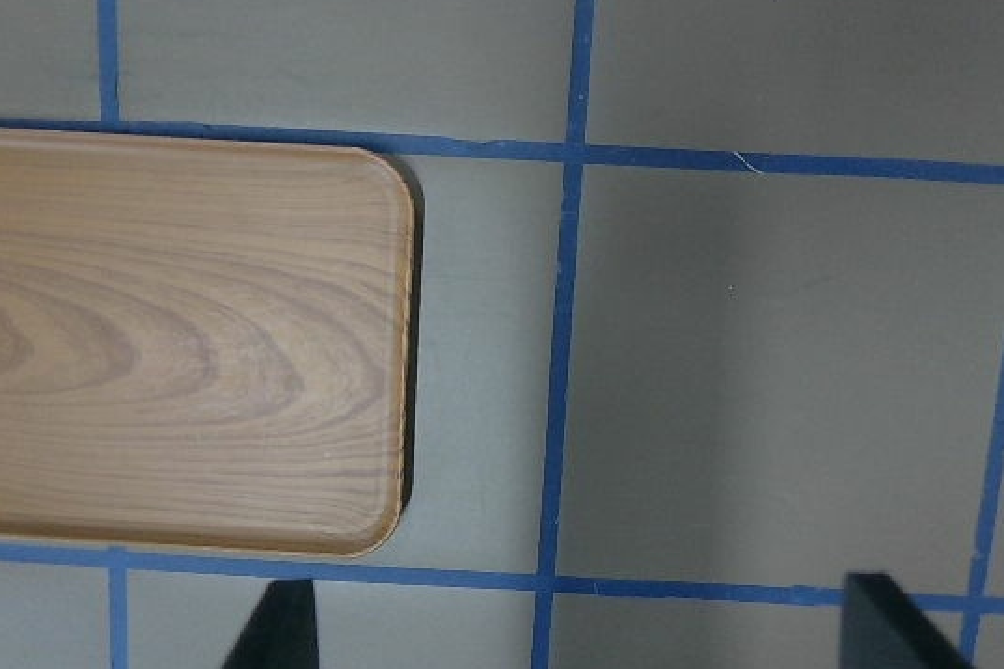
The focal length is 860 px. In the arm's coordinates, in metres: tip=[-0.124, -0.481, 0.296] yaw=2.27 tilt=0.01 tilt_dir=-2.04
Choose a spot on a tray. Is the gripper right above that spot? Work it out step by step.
Tray: at (159, 327)
Going straight down, the gripper lands at: (535, 333)
Offset right in the picture ≈ -0.206 m
Offset up in the picture ≈ 0.007 m
Picture right, in the arm's axes = (cos(yaw), sin(yaw)) = (cos(2.27), sin(2.27)) = (-0.644, 0.765)
Picture up, in the arm's axes = (-sin(yaw), cos(yaw)) = (-0.765, -0.644)
Move = offset right · picture right + offset up · picture up = -0.206 · (-0.644, 0.765) + 0.007 · (-0.765, -0.644) = (0.127, -0.162) m
New position = tip + move = (-0.124, -0.481) + (0.127, -0.162) = (0.003, -0.643) m
Length of the move = √(0.127² + (-0.162)²) = 0.206 m
Lined up (within 0.02 m)? 0.206 ≥ 0.02, so no
